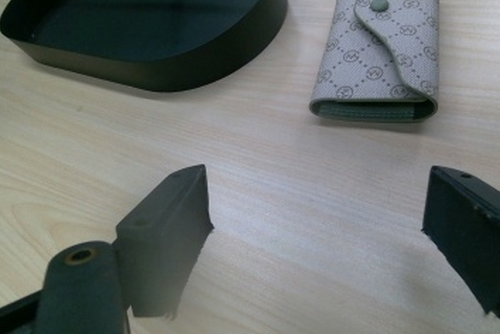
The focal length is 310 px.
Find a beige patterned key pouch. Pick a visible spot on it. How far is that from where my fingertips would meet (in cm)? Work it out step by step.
Where the fingertips would meet: at (313, 181), depth ≈ 11.2 cm
Beige patterned key pouch: at (377, 79), depth ≈ 15.6 cm
Ahead = object depth - fingertip depth = 15.6 - 11.2 = 4.4 cm
Right of the fingertips ≈ 3.6 cm
Down from the fingertips ≈ -4.9 cm
Straight-line distance = √(ahead² + right² + down²) = √(4.4² + 3.6² + (-4.9)²) = 7.5 cm
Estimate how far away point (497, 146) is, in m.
0.15
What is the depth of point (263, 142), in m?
0.18
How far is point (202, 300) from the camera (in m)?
0.14
